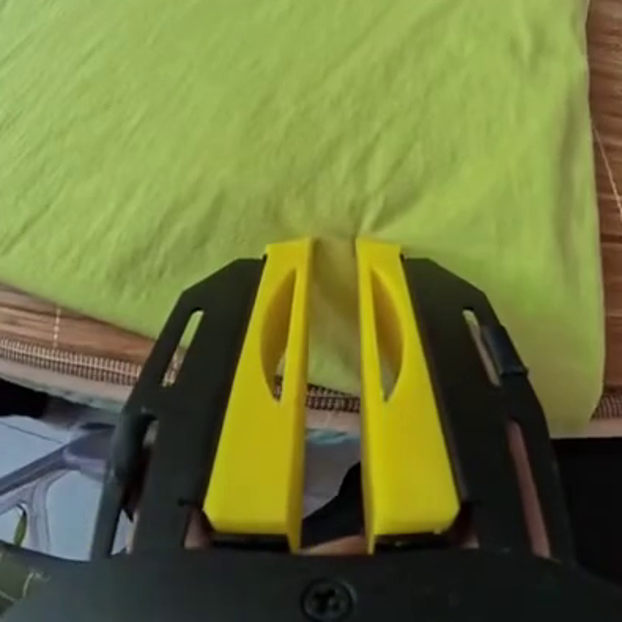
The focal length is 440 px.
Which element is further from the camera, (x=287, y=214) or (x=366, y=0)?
(x=366, y=0)

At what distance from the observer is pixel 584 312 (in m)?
0.153

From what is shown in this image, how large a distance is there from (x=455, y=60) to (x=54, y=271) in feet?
0.736

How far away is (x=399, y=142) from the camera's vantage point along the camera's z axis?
18.7 centimetres

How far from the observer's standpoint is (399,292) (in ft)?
0.330

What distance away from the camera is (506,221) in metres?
0.165

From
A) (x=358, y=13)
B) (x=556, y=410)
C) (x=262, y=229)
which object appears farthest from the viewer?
(x=358, y=13)

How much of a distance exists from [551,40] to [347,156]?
14.3cm

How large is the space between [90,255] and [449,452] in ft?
0.559

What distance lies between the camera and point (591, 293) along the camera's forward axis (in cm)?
15.4

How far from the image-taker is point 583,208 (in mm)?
164

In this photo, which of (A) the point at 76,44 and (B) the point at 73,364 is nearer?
(B) the point at 73,364

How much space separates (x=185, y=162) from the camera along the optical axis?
19.2 centimetres

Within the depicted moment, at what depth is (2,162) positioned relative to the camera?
20.1 centimetres

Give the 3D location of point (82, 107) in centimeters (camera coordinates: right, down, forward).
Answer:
(-12.9, -10.9, 21.0)

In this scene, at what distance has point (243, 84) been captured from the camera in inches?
8.11

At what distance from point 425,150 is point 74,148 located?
0.177 m

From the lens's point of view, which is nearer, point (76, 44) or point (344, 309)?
point (344, 309)

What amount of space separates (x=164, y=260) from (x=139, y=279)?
0.013 metres

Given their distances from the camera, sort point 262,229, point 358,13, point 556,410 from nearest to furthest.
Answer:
point 556,410 → point 262,229 → point 358,13

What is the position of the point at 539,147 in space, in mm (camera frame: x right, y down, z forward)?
(103, -72, 171)

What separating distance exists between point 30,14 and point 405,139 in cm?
29.2

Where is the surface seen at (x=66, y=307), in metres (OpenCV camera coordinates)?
(-0.113, 0.000, 0.188)
